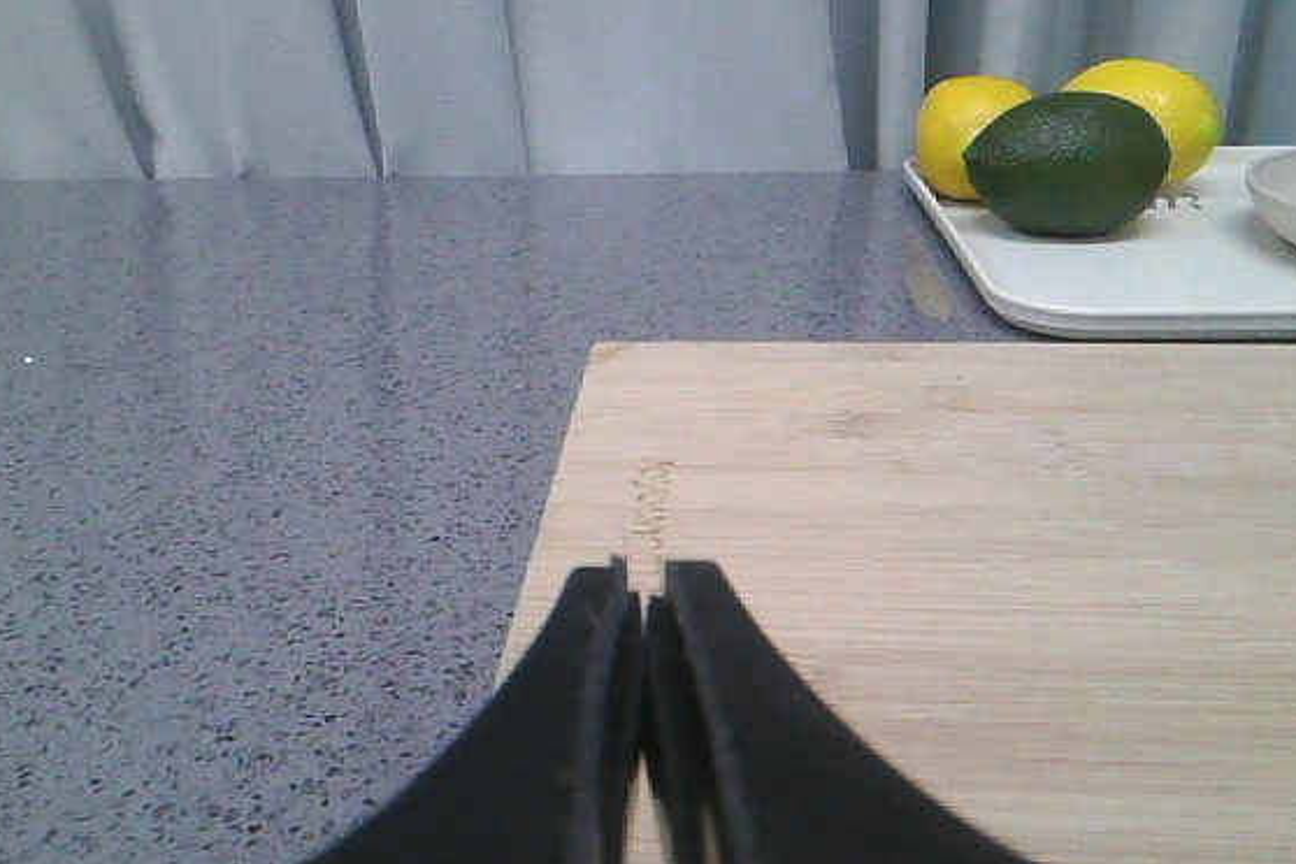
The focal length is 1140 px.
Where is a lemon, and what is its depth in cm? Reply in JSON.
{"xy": [958, 105], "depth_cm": 56.3}
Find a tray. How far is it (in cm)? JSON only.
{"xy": [1194, 272], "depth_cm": 47.5}
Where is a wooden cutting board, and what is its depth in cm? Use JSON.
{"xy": [1076, 574], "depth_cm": 24.7}
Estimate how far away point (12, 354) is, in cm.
43.1
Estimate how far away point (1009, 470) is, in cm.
29.2
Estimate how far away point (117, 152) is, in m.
0.673
